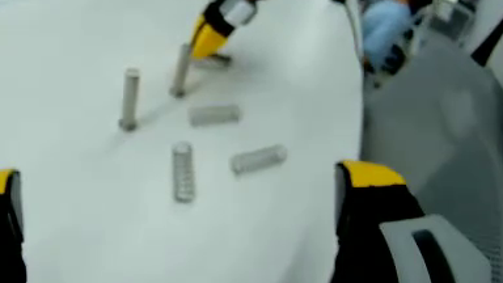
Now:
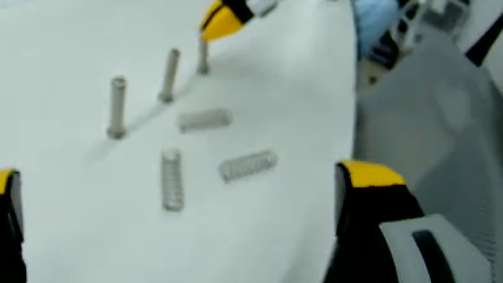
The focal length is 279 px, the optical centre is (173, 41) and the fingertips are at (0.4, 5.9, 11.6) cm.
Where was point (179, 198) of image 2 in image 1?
[190, 190]
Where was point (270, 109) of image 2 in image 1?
[279, 106]
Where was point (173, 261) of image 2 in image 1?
[182, 254]
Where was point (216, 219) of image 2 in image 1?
[226, 212]
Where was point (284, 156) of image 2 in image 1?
[294, 152]
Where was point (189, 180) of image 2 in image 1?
[199, 172]
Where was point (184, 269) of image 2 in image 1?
[193, 262]
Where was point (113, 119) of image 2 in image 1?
[125, 112]
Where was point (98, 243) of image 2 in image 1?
[107, 235]
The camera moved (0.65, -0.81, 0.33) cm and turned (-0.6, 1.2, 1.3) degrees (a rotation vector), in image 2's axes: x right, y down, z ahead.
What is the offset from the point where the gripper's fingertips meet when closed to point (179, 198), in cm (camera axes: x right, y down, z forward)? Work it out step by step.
In image 1: (190, 190)
Lens distortion: too large to triangulate
Depth ≈ 18.4 cm
Right of the camera ≈ 0.4 cm
Down from the camera ≈ 11.6 cm
Offset = (right, down, depth) − fingertips = (0.4, 11.6, 18.4) − (0.4, 5.9, 11.6) = (0.0, 5.7, 6.8) cm
Between the fingers? no
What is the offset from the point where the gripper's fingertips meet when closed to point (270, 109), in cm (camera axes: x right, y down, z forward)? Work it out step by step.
In image 1: (279, 106)
Lens distortion: small
Corrected for the turn = (279, 106) rotated by (0.6, -1.2, -1.3) degrees = (274, 100)
Parallax in y = 100 − 109 = -9 px, too small to triangulate
Depth ≈ 30.3 cm
Right of the camera ≈ 11.2 cm
Down from the camera ≈ 7.8 cm
Offset = (right, down, depth) − fingertips = (11.2, 7.8, 30.3) − (0.4, 5.9, 11.6) = (10.8, 1.9, 18.7) cm
Between the fingers? no
